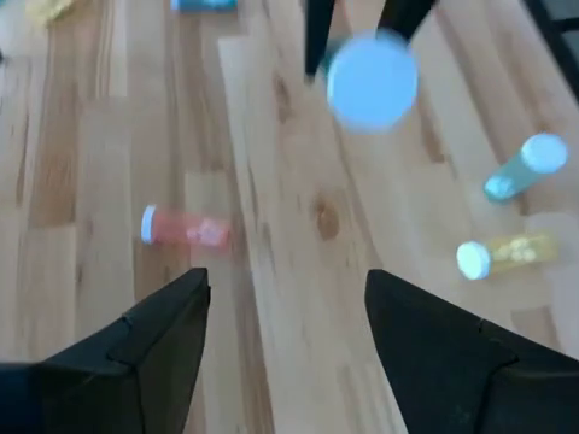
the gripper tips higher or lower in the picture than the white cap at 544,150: Lower.
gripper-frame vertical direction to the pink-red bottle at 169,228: Down.
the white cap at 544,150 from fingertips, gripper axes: Right 18.2 cm, up 1.1 cm, forward 16.7 cm.
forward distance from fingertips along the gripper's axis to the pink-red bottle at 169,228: 18.4 cm.
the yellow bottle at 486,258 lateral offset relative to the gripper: Right 14.9 cm.
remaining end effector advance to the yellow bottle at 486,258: 15.2 cm.
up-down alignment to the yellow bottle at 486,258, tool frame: Down 6.3 cm.
